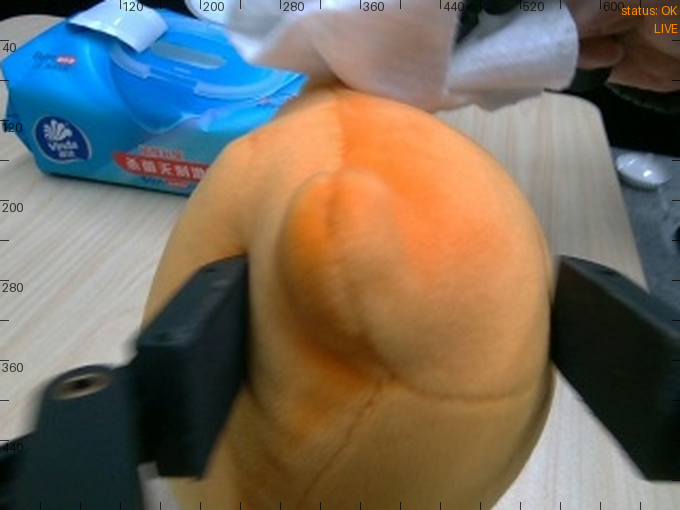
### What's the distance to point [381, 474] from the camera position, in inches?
3.0

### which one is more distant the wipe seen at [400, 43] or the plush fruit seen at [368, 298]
wipe

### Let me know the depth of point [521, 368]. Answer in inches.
3.0

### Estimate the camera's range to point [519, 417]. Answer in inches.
3.1

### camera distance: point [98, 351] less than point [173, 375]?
no

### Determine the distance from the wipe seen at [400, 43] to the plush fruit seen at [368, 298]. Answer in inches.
2.9

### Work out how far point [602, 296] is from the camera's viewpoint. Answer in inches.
2.9

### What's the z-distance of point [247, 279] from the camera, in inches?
3.4

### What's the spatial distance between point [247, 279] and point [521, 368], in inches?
2.0

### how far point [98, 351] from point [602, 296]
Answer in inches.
7.9

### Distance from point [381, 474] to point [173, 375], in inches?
1.5

